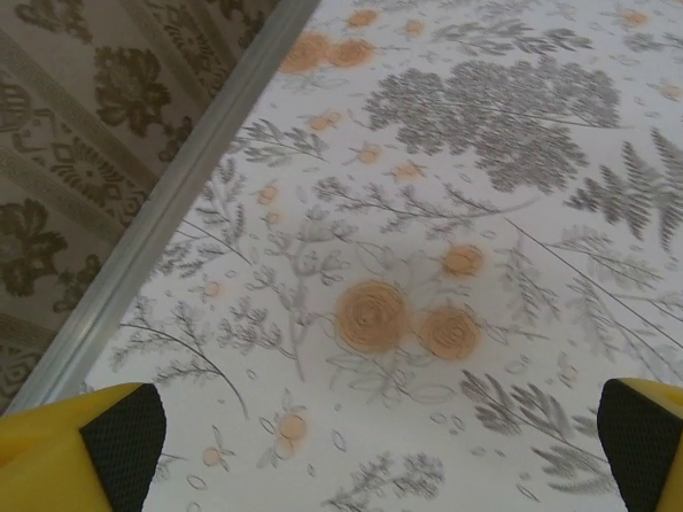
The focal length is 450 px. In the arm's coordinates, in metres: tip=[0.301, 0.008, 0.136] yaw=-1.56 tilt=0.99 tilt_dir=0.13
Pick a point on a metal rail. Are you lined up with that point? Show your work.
Metal rail: at (184, 179)
Going straight down, the gripper lands at: (427, 451)
Offset right in the image ≈ -0.162 m
Offset up in the image ≈ 0.179 m
Image right, in the arm's axes = (cos(yaw), sin(yaw)) = (cos(-1.56), sin(-1.56)) = (0.011, -1.000)
Image up, in the arm's axes = (-sin(yaw), cos(yaw)) = (1.000, 0.011)
Move = offset right * image right + offset up * image up = -0.162 * (0.011, -1.000) + 0.179 * (1.000, 0.011) = (0.177, 0.164) m
New position = tip + move = (0.301, 0.008) + (0.177, 0.164) = (0.478, 0.172) m
Distance to move = sqrt(0.177^2 + 0.164^2) = 0.241 m
Lined up (within 0.02 m)? 0.241 >= 0.02, so no
